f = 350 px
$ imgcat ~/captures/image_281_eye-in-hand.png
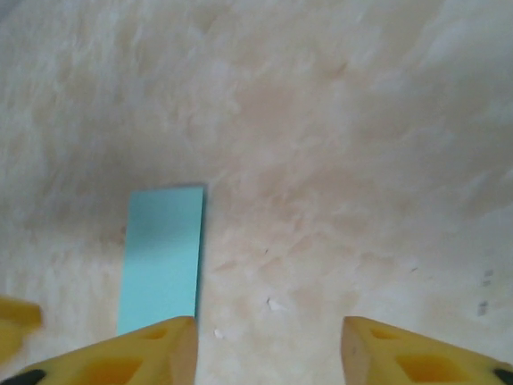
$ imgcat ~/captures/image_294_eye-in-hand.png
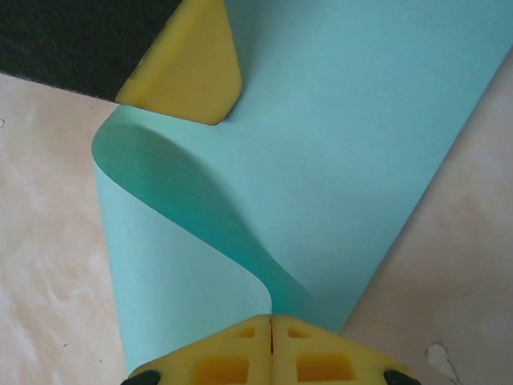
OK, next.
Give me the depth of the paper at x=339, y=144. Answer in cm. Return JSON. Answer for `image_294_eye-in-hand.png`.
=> {"answer_cm": 10}
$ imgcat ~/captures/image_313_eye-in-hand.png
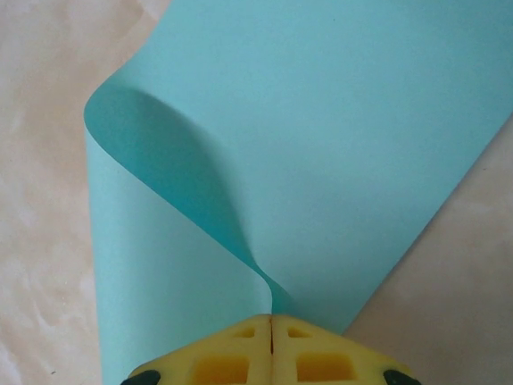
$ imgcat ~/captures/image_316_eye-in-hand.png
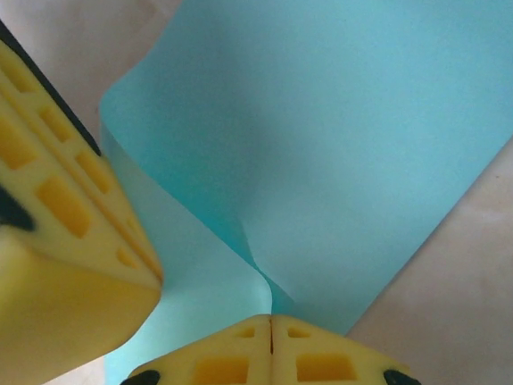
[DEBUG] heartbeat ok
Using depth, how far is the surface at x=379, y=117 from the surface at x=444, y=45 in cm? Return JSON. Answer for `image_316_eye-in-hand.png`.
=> {"answer_cm": 2}
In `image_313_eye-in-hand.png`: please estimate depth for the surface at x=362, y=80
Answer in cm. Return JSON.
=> {"answer_cm": 9}
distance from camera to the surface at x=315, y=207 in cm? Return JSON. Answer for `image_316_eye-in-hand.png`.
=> {"answer_cm": 9}
